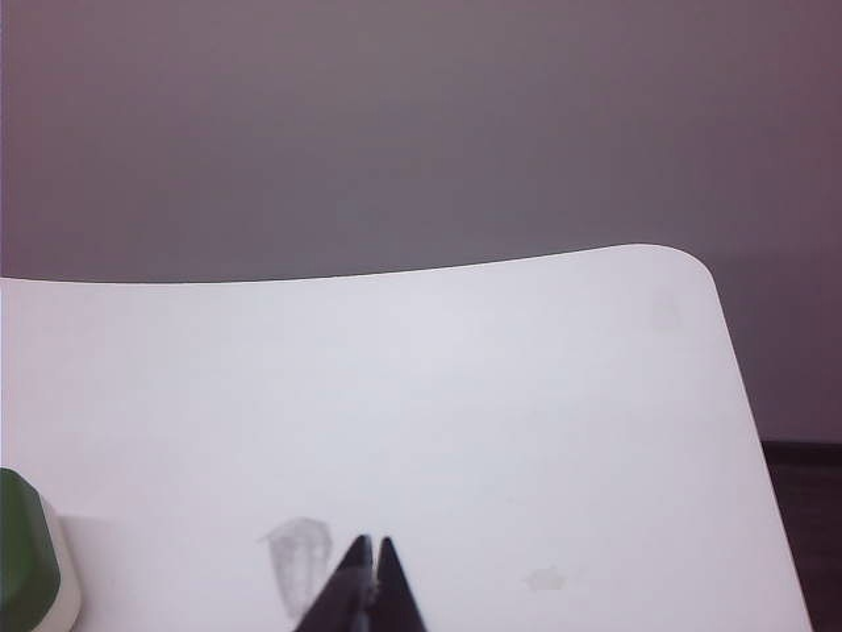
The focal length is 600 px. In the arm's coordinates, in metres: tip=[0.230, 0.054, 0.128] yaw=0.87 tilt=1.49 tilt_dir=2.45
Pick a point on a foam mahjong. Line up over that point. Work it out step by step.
Foam mahjong: pixel (26, 554)
Where the gripper would land: below the image
Error right in the image ~ -0.210 m
Error up in the image ~ 0.103 m
Image right, in the arm's axes = (cos(yaw), sin(yaw)) = (cos(0.87), sin(0.87)) = (0.645, 0.764)
Image up, in the arm's axes = (-sin(yaw), cos(yaw)) = (-0.764, 0.645)
Move = error right * image right + error up * image up = -0.210 * (0.645, 0.764) + 0.103 * (-0.764, 0.645) = (-0.214, -0.094) m
Target = tip + move = (0.230, 0.054) + (-0.214, -0.094) = (0.016, -0.040) m
Distance to move = sqrt((-0.214)**2 + (-0.094)**2) = 0.234 m
Lined up before the move (within 0.02 m)? 0.234 >= 0.02, so no
